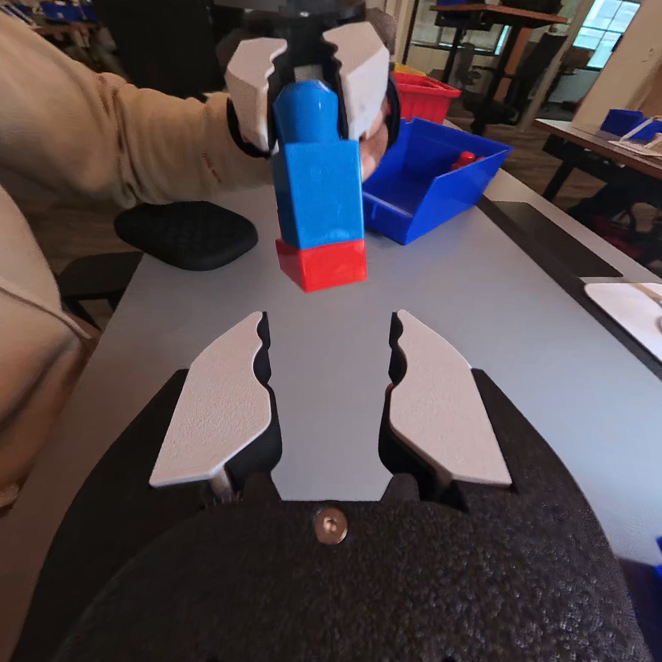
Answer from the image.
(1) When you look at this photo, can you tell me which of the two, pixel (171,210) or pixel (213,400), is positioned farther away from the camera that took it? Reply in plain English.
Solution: Out of pixel (171,210) and pixel (213,400), the one further from the camera is pixel (171,210).
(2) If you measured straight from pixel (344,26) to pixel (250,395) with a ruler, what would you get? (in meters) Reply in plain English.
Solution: A straight line from pixel (344,26) to pixel (250,395) would be 0.193 meters long.
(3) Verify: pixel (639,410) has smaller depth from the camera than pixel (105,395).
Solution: no
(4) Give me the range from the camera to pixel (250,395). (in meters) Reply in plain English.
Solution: The distance between the camera and pixel (250,395) comes out to 0.081 meters.
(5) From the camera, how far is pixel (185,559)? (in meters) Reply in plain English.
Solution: The estimated depth of pixel (185,559) from the camera is 0.045 meters.
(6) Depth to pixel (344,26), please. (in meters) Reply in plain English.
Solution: The distance between the lens and pixel (344,26) is 0.146 meters.
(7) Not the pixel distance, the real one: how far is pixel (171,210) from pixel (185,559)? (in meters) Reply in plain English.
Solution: The estimated distance from pixel (185,559) to pixel (171,210) is 0.444 meters.
